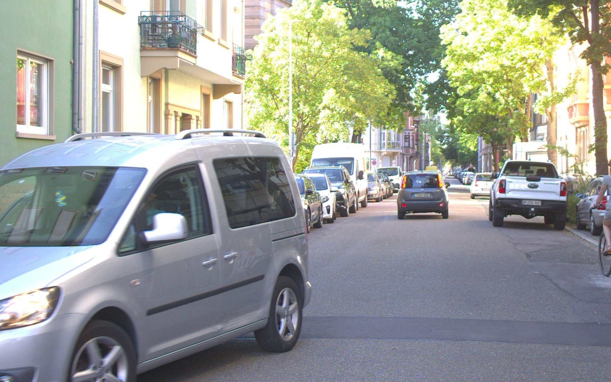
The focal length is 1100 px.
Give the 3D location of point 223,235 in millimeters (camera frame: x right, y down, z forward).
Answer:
(-594, 318, 7933)

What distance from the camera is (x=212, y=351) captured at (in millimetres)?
7841

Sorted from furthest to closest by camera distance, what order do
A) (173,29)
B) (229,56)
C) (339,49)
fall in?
1. (339,49)
2. (229,56)
3. (173,29)

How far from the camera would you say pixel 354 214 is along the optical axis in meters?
37.1

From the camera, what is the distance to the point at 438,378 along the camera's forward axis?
26.9 ft

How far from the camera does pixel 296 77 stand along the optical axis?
58.8 m

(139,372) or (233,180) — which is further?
(233,180)

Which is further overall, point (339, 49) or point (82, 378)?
point (339, 49)

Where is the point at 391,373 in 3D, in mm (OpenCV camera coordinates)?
(648, 1366, 8297)

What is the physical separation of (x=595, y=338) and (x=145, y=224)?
4.59 metres

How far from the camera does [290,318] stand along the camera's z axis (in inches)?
357

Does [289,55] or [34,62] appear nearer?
[34,62]

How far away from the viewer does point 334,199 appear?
32.5m

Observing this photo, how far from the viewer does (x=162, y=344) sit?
23.5 ft

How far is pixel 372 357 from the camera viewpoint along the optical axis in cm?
902

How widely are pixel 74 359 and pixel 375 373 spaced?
2719 millimetres

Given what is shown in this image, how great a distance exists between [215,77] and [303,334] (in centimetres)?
2581

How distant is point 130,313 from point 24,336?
92 cm

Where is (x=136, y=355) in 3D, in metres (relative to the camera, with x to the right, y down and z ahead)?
(-1.06, 1.02, 6.86)

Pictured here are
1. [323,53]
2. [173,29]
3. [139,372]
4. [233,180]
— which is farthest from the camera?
[323,53]

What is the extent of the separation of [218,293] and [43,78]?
15.2 meters

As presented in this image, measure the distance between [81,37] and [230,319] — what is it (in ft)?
53.0

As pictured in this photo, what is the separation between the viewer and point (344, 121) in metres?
64.7
